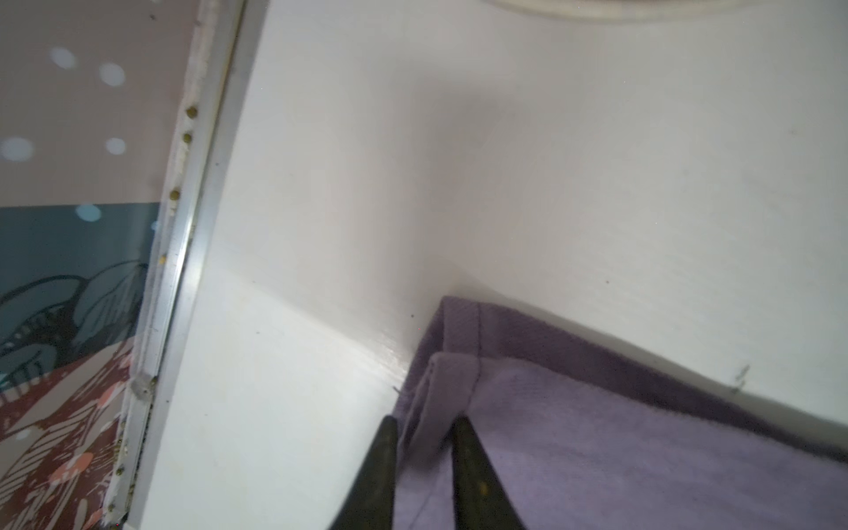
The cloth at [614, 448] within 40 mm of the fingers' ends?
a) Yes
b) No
b
